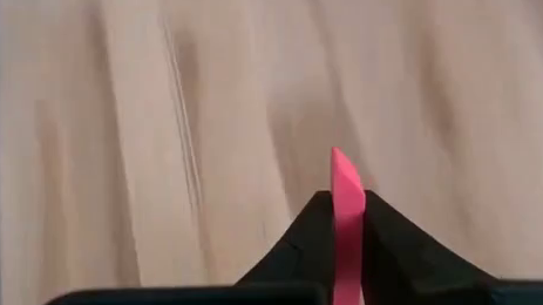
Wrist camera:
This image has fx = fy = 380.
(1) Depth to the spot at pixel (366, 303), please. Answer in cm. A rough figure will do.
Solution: around 8cm
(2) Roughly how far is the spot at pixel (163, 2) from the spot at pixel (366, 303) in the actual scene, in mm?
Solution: around 210mm
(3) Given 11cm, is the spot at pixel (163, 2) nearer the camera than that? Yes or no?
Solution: no
